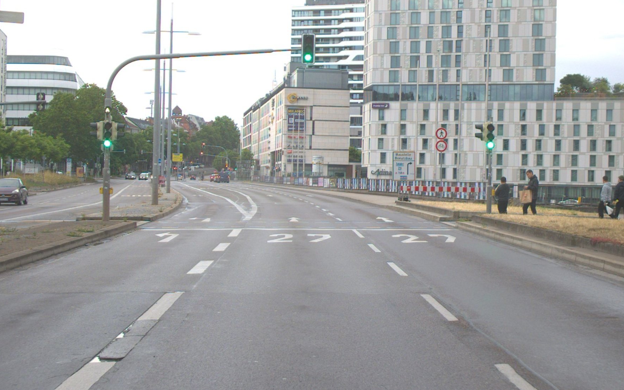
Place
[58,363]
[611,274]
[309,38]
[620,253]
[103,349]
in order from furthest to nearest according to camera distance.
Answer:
[309,38] → [620,253] → [611,274] → [103,349] → [58,363]

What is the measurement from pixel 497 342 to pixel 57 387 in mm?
4474

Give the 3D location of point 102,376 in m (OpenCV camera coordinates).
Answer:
(-1.66, 1.43, 9.62)

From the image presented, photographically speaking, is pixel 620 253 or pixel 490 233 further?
pixel 490 233

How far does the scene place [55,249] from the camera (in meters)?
23.1

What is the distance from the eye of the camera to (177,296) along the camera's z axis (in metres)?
16.1

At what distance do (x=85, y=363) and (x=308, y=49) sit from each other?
29571mm

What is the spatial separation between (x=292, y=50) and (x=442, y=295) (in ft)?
77.9

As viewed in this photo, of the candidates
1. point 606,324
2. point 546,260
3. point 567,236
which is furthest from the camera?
point 567,236

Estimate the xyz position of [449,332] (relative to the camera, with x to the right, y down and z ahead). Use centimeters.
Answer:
(140, 140, 1241)

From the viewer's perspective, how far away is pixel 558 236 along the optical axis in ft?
86.4

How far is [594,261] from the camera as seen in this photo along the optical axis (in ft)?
68.9

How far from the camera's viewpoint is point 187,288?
1714cm

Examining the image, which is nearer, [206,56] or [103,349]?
[103,349]

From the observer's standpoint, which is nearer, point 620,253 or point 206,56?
point 620,253

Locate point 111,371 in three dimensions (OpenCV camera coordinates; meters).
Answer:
(-1.64, 1.43, 9.88)

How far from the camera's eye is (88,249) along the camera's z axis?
26265 mm

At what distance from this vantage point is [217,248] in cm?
2657

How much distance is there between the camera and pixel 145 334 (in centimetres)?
1219

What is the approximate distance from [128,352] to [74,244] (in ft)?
47.5

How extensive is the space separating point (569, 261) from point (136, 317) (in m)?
11.2

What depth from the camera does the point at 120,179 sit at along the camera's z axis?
128ft

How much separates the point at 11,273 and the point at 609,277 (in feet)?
31.1
